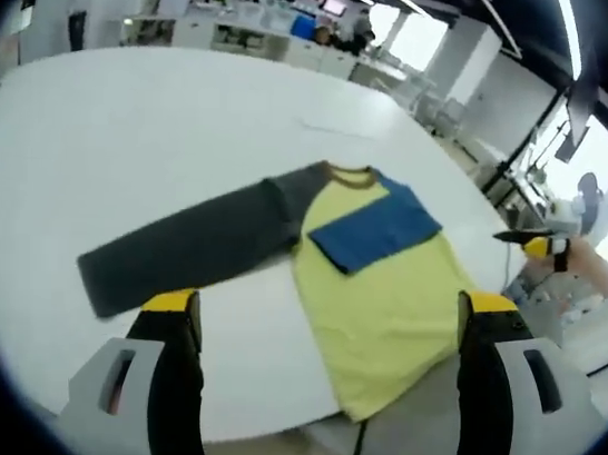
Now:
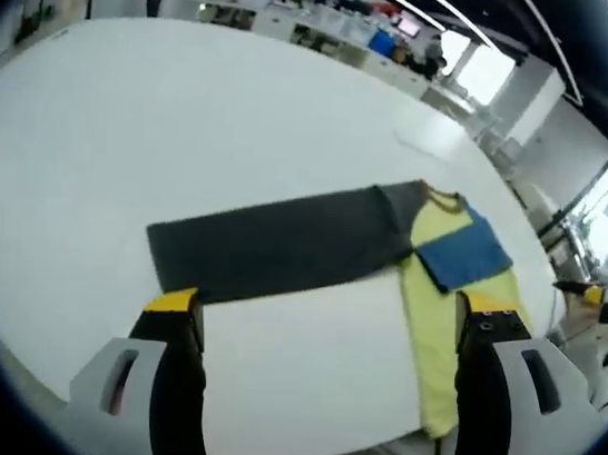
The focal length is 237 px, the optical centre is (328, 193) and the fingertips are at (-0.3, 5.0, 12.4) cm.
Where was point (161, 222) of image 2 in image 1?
[88, 251]
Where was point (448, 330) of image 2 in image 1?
[357, 313]
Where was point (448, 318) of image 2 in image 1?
[354, 298]
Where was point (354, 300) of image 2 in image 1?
[249, 292]
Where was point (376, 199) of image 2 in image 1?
[266, 192]
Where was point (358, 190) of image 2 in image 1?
[250, 186]
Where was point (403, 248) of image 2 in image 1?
[288, 236]
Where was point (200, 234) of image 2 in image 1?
[115, 256]
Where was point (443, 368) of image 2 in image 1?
[354, 350]
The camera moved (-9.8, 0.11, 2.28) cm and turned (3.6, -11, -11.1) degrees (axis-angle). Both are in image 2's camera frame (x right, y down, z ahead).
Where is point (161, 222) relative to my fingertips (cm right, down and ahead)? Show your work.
Same point in image 1: (88, 251)
Lens distortion: too large to triangulate
Depth: about 19.1 cm
Right of the camera: about -16.5 cm
Down from the camera: about 2.8 cm
From the fingertips = (right, down, depth) - fingertips = (-16.5, 2.8, 19.1) - (-0.3, 5.0, 12.4) = (-16.2, -2.2, 6.7) cm
If I closed now, would that point be between the fingertips? no
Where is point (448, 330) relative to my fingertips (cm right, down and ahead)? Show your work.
Same point in image 1: (357, 313)
Lens distortion: too large to triangulate
Depth: about 23.9 cm
Right of the camera: about 15.5 cm
Down from the camera: about 17.7 cm
From the fingertips = (right, down, depth) - fingertips = (15.5, 17.7, 23.9) - (-0.3, 5.0, 12.4) = (15.8, 12.7, 11.5) cm
If I closed now, would that point be between the fingertips? no
